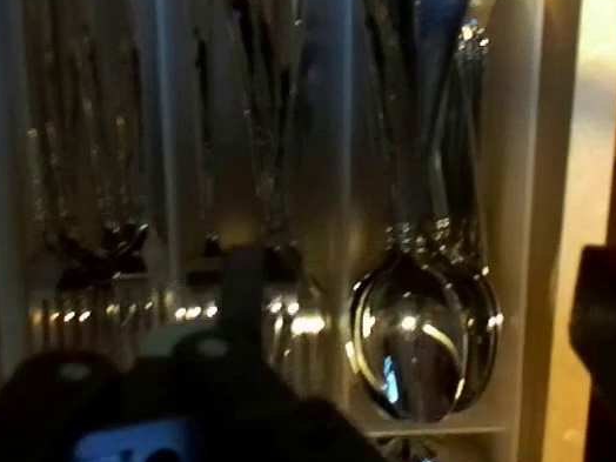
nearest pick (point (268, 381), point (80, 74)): Point (268, 381).
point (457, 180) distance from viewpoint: 357 mm.
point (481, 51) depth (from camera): 345 mm.
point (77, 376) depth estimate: 112 mm.
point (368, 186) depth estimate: 360 mm.
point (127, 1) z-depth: 339 mm.
